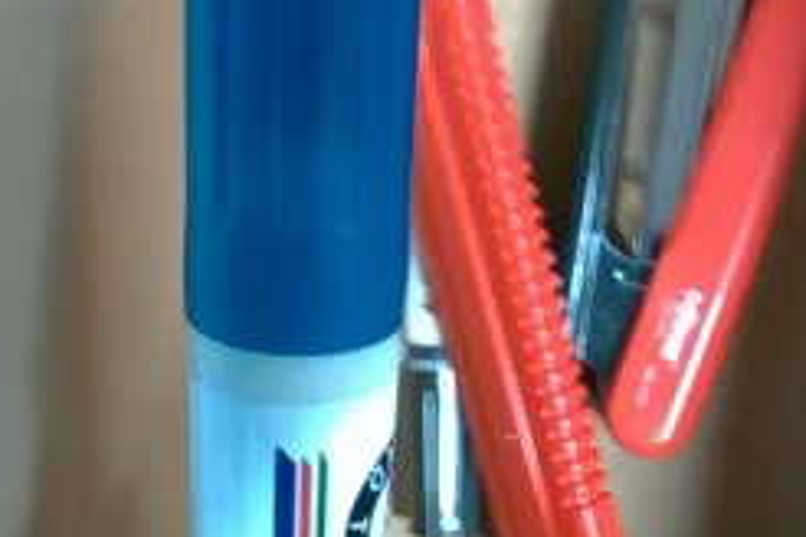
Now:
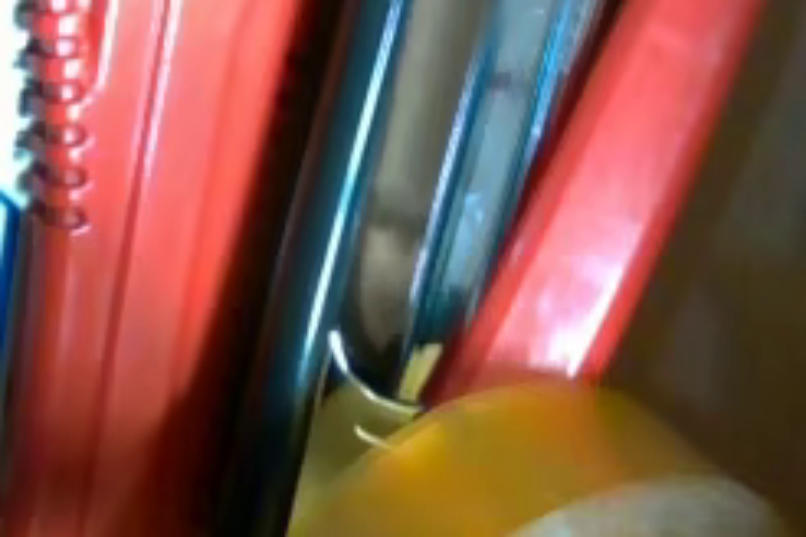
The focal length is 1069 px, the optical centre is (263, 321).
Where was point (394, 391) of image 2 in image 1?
[637, 262]
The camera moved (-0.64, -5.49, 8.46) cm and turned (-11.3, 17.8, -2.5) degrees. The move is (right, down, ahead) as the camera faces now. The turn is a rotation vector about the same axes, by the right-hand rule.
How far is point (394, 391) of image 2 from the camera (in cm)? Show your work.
In image 1: (637, 262)
Lens distortion: small
Corrected for the turn = (637, 262) rotated by (11.3, -17.8, 2.5) degrees = (302, 62)
Parallax in y = 62 − 391 = -329 px
Pixels from centre = 62 − 321 = -259 px
Depth = (focal length × move down − pixels from centre × move ahead) ÷ parallax = (1069 × (-5.49) − (-259) × 8.46) ÷ (-329) = (-5868.81 − (-2191.14)) ÷ (-329) = -3677.67 ÷ (-329) = 11.2 cm
